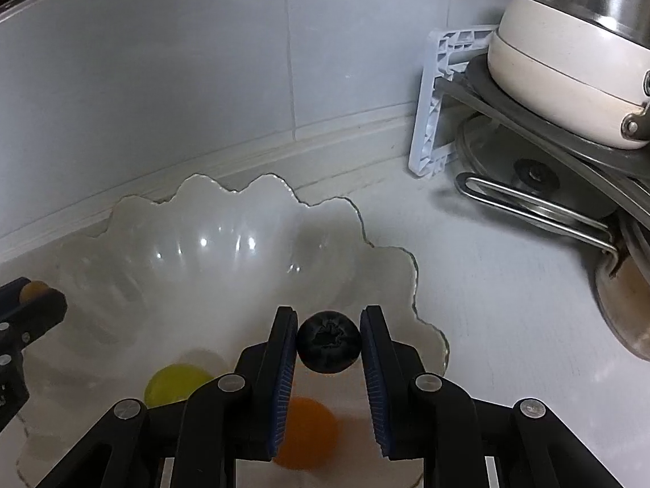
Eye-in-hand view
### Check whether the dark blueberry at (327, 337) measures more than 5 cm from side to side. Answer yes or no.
no

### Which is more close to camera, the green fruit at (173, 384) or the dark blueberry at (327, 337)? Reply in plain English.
Of the green fruit at (173, 384) and the dark blueberry at (327, 337), the one in front from the camera's view is the dark blueberry.

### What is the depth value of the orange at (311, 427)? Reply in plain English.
Seen from the camera, the orange at (311, 427) lies at a depth of 16.5 cm.

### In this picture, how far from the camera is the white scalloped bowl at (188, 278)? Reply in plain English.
The white scalloped bowl at (188, 278) appears at a camera distance of 26.4 cm.

